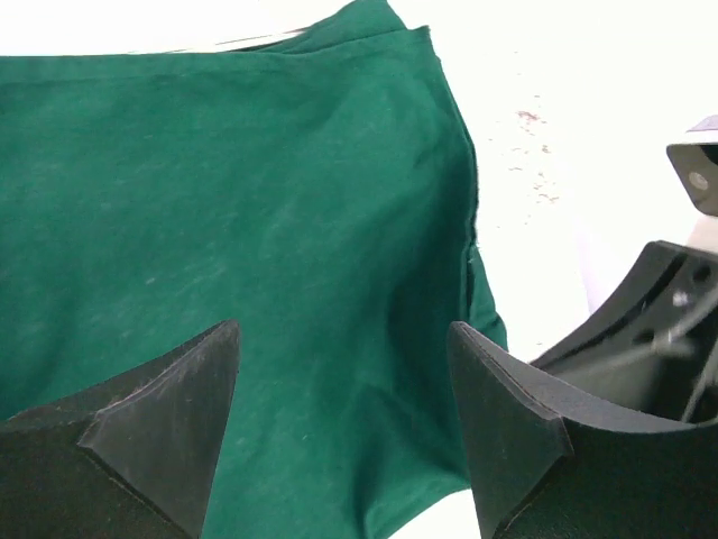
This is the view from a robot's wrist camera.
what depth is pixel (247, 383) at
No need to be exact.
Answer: Around 0.23 meters.
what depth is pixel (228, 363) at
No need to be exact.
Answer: Around 0.14 meters.
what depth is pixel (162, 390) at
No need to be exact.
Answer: Around 0.09 meters.
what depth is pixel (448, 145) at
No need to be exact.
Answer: Around 0.31 meters.
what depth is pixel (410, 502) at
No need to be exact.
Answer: Around 0.28 meters.
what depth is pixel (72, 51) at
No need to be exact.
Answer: Around 0.23 meters.
